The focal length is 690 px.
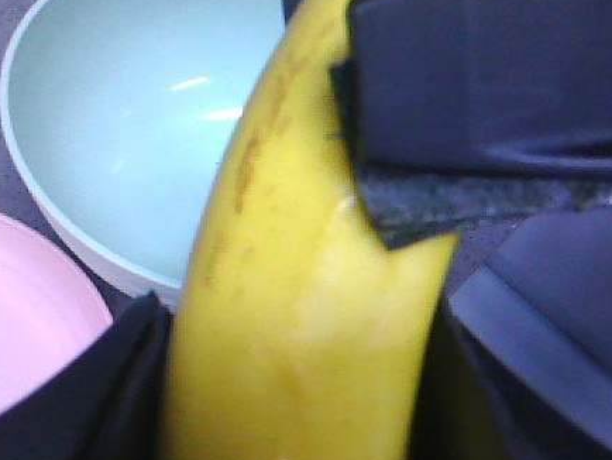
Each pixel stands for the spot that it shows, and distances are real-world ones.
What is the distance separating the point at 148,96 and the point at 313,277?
0.30 meters

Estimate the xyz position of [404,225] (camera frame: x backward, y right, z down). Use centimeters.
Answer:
(-9.0, 1.3, -0.1)

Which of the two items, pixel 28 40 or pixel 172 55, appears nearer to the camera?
pixel 28 40

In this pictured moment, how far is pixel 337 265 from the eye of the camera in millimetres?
93

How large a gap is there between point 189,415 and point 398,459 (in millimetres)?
31

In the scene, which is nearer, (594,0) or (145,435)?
(594,0)

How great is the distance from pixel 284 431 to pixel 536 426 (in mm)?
32

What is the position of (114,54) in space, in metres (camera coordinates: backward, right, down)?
(-0.347, -0.097, -0.089)

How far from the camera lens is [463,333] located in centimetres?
10.6

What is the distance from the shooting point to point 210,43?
0.38 meters

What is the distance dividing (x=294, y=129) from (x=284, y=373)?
3.3 centimetres

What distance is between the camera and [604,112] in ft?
0.26

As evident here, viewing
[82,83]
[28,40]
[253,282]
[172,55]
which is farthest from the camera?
[172,55]

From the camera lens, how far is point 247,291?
0.312ft

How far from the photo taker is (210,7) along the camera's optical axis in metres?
0.36

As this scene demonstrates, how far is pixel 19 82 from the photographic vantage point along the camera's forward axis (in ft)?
0.91

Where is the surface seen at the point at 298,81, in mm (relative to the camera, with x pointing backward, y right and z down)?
(-98, -1, -21)

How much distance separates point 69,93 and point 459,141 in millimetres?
281

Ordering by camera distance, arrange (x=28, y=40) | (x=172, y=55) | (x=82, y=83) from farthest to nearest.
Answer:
(x=172, y=55)
(x=82, y=83)
(x=28, y=40)

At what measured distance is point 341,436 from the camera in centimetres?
9.6

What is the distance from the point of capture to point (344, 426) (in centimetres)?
9.6

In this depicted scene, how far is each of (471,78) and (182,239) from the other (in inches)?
11.13

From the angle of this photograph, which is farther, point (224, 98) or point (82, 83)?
point (224, 98)
